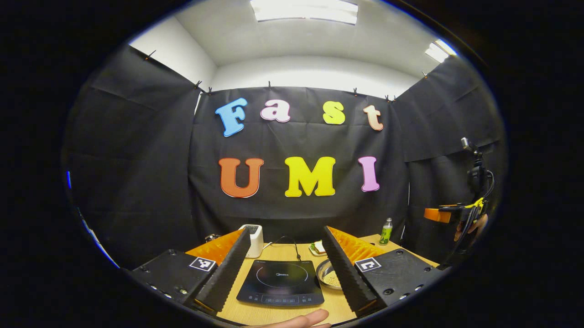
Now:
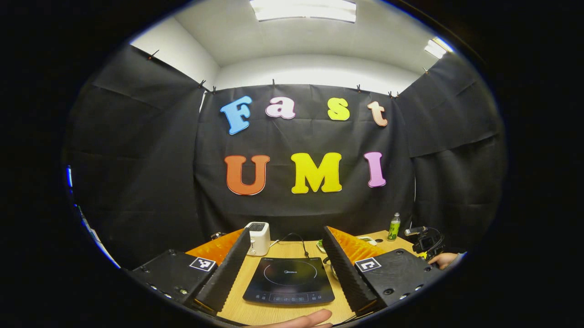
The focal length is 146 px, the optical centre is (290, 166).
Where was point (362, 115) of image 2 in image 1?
[357, 119]
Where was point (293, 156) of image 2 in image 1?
[287, 160]
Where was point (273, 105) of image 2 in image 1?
[268, 107]
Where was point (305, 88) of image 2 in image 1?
[300, 91]
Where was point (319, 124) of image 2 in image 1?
[313, 127]
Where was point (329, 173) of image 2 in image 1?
[322, 177]
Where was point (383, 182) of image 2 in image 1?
[377, 187]
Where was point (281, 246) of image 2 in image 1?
[274, 249]
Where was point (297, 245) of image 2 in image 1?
[289, 248]
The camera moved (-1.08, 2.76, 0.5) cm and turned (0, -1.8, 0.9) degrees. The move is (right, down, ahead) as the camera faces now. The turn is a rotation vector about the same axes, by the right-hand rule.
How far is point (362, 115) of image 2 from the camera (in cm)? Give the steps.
In image 1: (357, 119)
Lens distortion: too large to triangulate
Depth: about 100.3 cm
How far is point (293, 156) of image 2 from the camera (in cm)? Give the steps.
In image 1: (287, 160)
Lens distortion: small
With the camera's turn undone = (287, 160) rotated by (0, 1.8, -0.9) degrees = (291, 160)
Disparity in y = 160 - 156 = 4 px, too small to triangulate
Depth: about 95.5 cm
